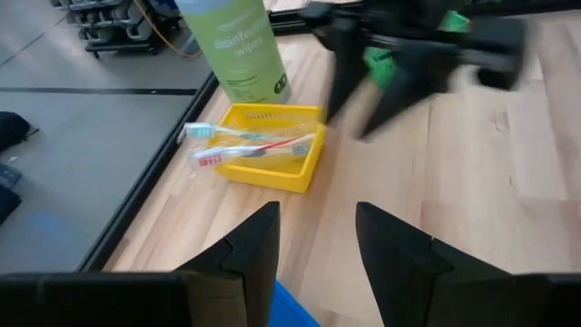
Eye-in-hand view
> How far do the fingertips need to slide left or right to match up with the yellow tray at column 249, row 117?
Just about 0.078m left.
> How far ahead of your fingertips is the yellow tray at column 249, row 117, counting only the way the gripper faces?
Roughly 0.347m.
